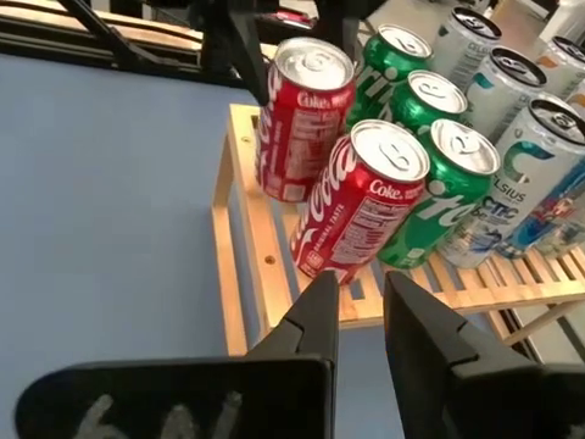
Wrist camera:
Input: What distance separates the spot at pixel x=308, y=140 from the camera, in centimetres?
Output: 27.5 cm.
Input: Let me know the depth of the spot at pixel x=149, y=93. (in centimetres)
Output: 67.6 cm.
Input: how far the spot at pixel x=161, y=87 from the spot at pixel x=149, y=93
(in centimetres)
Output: 3.0 cm.
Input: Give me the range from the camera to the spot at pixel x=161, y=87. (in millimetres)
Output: 697 mm.
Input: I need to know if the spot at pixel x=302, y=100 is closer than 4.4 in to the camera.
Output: No.
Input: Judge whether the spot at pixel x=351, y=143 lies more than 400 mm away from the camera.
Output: No.
